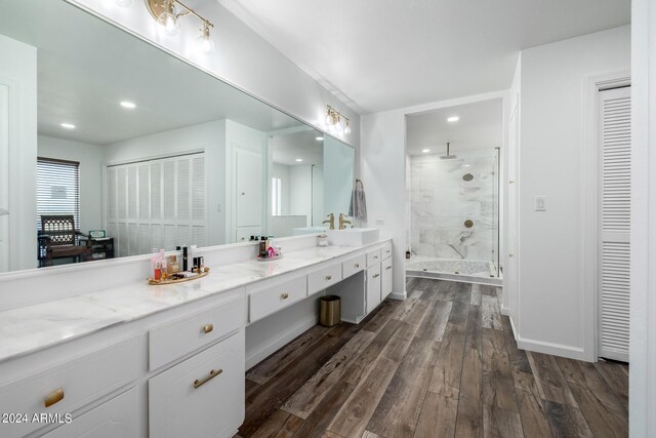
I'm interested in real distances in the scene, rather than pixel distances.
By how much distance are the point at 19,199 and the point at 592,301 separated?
11.0ft

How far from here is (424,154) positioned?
6.25 meters

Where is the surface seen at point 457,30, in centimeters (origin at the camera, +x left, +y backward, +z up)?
(-94, -205, 136)

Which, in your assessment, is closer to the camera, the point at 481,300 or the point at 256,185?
the point at 256,185

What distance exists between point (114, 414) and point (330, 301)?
2.07 meters

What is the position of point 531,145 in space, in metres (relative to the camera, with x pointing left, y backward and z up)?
(-1.65, -2.31, 0.60)

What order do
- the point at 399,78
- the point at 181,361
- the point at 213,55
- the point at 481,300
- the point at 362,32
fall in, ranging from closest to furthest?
the point at 181,361 < the point at 213,55 < the point at 362,32 < the point at 399,78 < the point at 481,300

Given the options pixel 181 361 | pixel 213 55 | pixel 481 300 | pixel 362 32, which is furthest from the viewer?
pixel 481 300

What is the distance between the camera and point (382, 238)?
3.58 meters

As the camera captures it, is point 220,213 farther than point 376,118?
No

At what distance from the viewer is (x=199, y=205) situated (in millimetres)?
1670

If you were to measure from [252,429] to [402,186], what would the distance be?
114 inches

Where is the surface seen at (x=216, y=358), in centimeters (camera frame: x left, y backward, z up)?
(48, -123, -61)

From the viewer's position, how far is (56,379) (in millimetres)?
761

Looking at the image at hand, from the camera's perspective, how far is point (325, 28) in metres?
2.02

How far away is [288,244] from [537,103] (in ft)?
7.72

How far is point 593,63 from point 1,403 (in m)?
3.49

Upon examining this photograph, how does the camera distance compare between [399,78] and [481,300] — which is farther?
[481,300]

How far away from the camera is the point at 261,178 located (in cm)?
220

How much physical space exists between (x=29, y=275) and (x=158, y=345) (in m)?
0.56

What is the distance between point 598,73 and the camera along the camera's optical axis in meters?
2.10

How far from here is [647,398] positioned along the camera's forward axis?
62cm

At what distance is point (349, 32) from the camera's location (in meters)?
2.06
